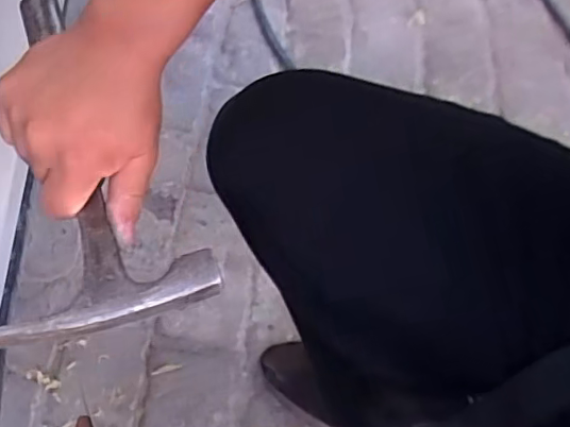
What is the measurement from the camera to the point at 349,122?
50.0 cm

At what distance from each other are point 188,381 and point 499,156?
1.584 feet

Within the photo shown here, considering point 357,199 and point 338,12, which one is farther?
point 338,12

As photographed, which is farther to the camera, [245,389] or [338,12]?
[338,12]

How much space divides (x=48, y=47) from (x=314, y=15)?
0.940 meters

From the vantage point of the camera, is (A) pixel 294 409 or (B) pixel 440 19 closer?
(A) pixel 294 409

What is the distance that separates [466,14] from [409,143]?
0.874 meters

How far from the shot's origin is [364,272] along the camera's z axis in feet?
1.656

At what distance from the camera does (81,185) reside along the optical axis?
0.352 m

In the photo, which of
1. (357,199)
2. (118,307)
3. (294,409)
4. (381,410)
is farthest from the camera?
(294,409)

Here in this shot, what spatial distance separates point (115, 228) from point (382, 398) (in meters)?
0.386

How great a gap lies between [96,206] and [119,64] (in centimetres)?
9.1

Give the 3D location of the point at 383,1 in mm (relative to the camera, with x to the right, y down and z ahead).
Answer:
(187, -431, 1289)

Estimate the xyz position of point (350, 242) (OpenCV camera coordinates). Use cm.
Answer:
(4.8, 2.3, 50.7)

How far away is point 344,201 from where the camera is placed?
20.01 inches

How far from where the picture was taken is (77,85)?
1.128ft

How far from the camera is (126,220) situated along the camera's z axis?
1.184ft

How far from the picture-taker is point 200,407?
30.86 inches

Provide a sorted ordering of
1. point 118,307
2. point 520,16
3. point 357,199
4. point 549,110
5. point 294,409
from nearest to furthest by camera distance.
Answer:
point 118,307 < point 357,199 < point 294,409 < point 549,110 < point 520,16

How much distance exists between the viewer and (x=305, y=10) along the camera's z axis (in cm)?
123.8

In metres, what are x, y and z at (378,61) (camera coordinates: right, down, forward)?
(0.159, -0.280, 1.162)

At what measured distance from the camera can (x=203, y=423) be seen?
30.45 inches

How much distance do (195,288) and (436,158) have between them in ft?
0.827
